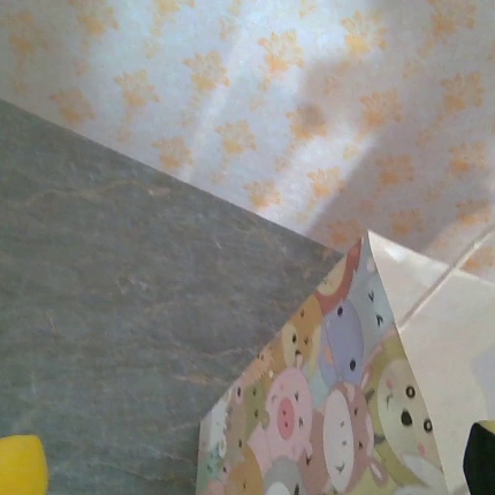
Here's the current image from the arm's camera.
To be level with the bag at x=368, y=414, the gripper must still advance 98 millimeters.
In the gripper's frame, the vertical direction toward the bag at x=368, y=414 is down.
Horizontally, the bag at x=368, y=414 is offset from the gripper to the right.
